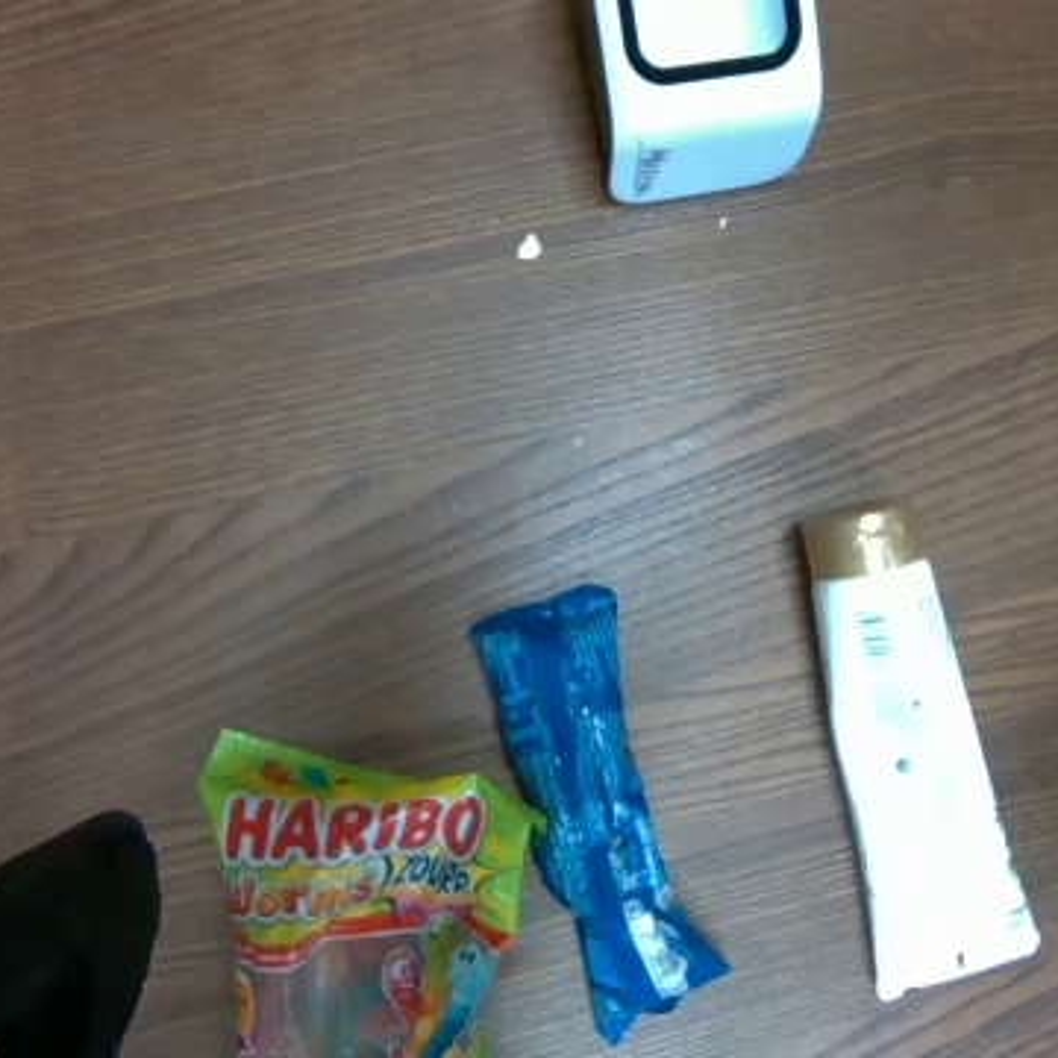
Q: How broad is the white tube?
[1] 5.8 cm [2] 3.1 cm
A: [1] 5.8 cm
